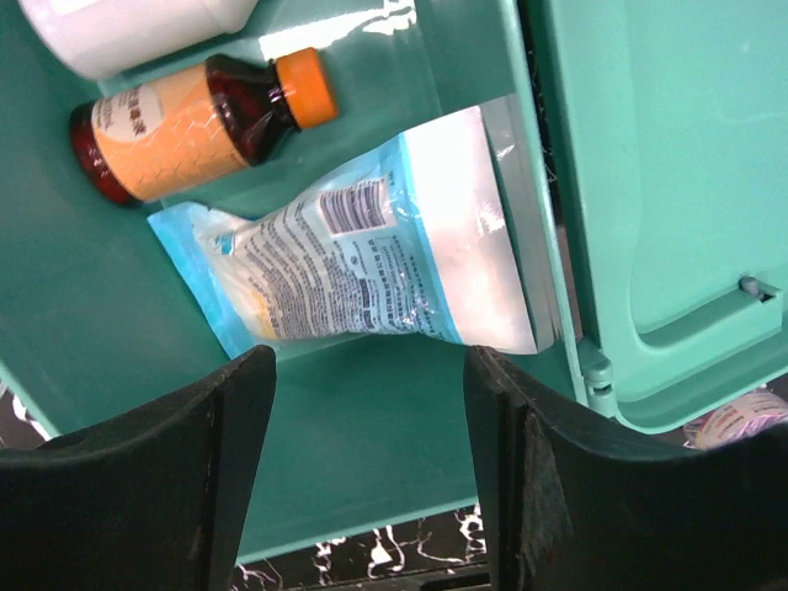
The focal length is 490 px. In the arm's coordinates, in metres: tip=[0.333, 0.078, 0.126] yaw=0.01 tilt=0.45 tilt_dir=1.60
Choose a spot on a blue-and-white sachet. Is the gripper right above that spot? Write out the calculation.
Blue-and-white sachet: at (357, 248)
Spot straight below the gripper: (372, 291)
Gap right in the image ≈ -0.006 m
Gap up in the image ≈ 0.017 m
Image right, in the arm's axes = (cos(yaw), sin(yaw)) = (cos(0.01), sin(0.01)) = (1.000, 0.010)
Image up, in the arm's axes = (-sin(yaw), cos(yaw)) = (-0.010, 1.000)
Move = gap right · image right + gap up · image up = -0.006 · (1.000, 0.010) + 0.017 · (-0.010, 1.000) = (-0.006, 0.017) m
Goal = tip + move = (0.333, 0.078) + (-0.006, 0.017) = (0.327, 0.095) m
Length of the move = √((-0.006)² + 0.017²) = 0.018 m
Lined up (within 0.02 m)? 0.018 < 0.02, so yes
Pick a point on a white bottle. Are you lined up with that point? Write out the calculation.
White bottle: at (136, 25)
Spot straight below the gripper: (372, 291)
Gap right in the image ≈ -0.083 m
Gap up in the image ≈ 0.093 m
Image right, in the arm's axes = (cos(yaw), sin(yaw)) = (cos(0.01), sin(0.01)) = (1.000, 0.010)
Image up, in the arm's axes = (-sin(yaw), cos(yaw)) = (-0.010, 1.000)
Move = gap right · image right + gap up · image up = -0.083 · (1.000, 0.010) + 0.093 · (-0.010, 1.000) = (-0.084, 0.092) m
Goal = tip + move = (0.333, 0.078) + (-0.084, 0.092) = (0.249, 0.170) m
Length of the move = √((-0.084)² + 0.092²) = 0.125 m
Lined up (within 0.02 m)? 0.125 ≥ 0.02, so no
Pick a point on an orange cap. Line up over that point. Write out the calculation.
Orange cap: at (307, 88)
Spot straight below the gripper: (372, 291)
Gap right in the image ≈ -0.026 m
Gap up in the image ≈ 0.073 m
Image right, in the arm's axes = (cos(yaw), sin(yaw)) = (cos(0.01), sin(0.01)) = (1.000, 0.010)
Image up, in the arm's axes = (-sin(yaw), cos(yaw)) = (-0.010, 1.000)
Move = gap right · image right + gap up · image up = -0.026 · (1.000, 0.010) + 0.073 · (-0.010, 1.000) = (-0.027, 0.073) m
Goal = tip + move = (0.333, 0.078) + (-0.027, 0.073) = (0.306, 0.151) m
Length of the move = √((-0.027)² + 0.073²) = 0.078 m
Lined up before the move (within 0.02 m)? 0.078 ≥ 0.02, so no
